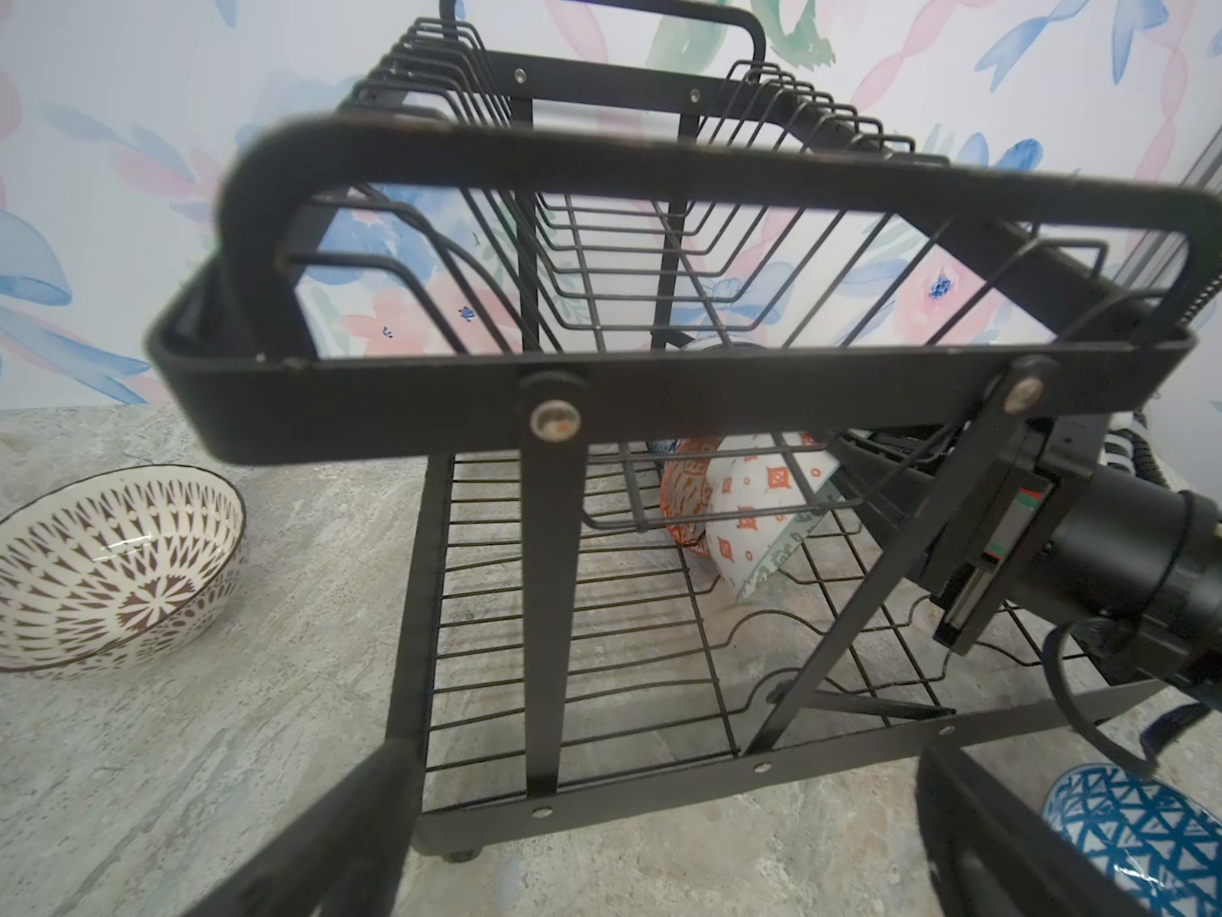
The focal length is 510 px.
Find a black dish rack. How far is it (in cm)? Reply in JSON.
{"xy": [596, 692], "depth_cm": 29.7}
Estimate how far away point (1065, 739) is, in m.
0.318
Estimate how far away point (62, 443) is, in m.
0.366
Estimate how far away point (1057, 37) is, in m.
0.426
